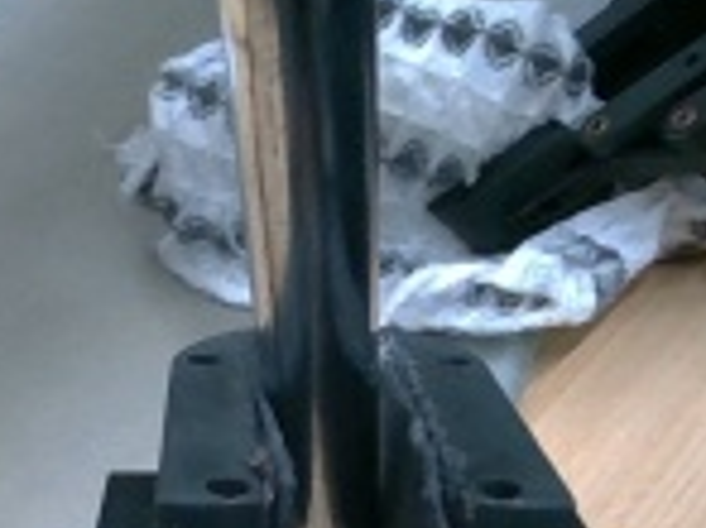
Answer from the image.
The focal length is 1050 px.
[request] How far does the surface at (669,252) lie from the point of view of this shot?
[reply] 288 mm
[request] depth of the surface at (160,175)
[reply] 279 mm
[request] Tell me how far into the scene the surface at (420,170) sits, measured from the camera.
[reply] 263 mm
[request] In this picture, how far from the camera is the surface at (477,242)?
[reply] 265 mm
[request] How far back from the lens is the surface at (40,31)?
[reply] 400 mm
